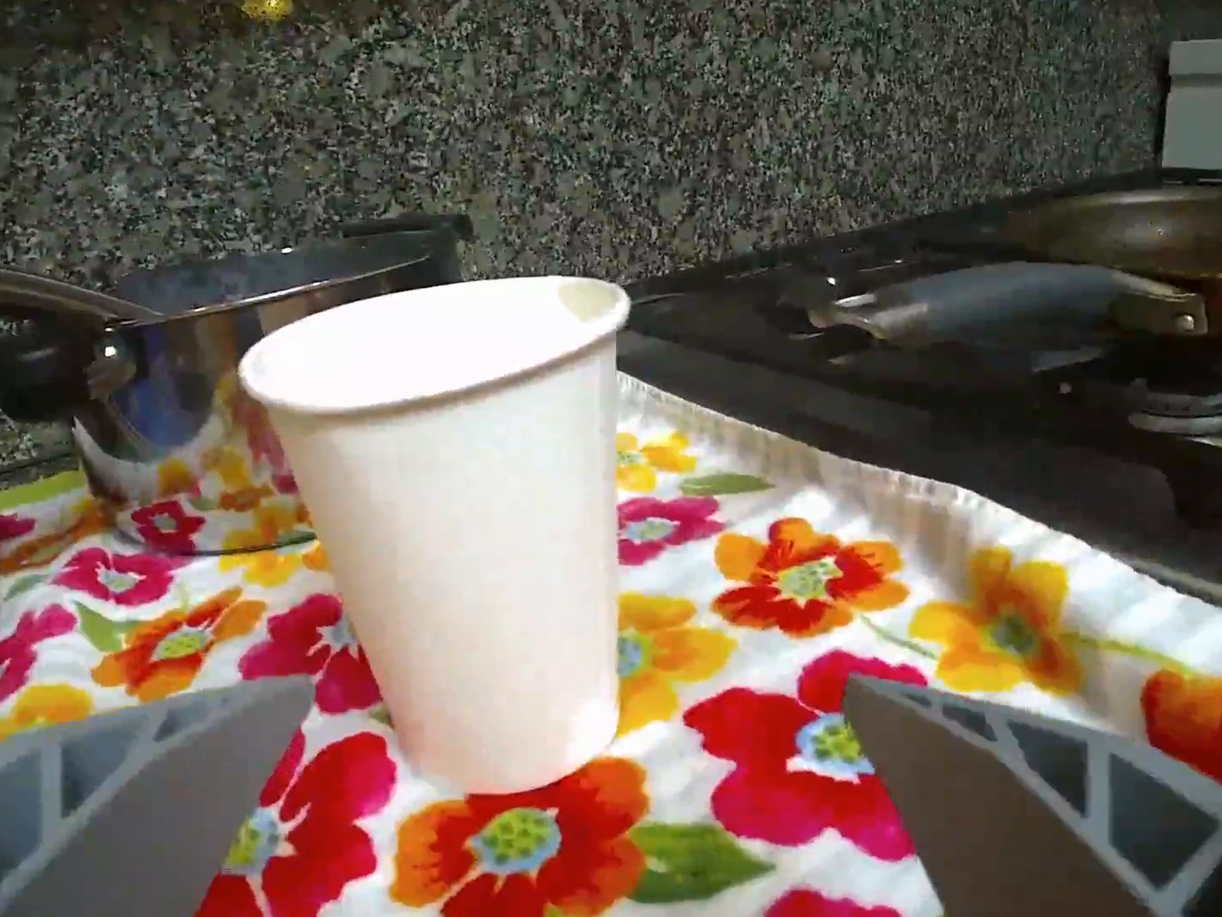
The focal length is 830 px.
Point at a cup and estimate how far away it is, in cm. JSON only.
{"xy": [442, 422], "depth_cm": 14.6}
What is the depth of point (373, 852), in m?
0.180
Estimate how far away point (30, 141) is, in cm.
47.1
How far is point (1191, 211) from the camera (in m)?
0.439
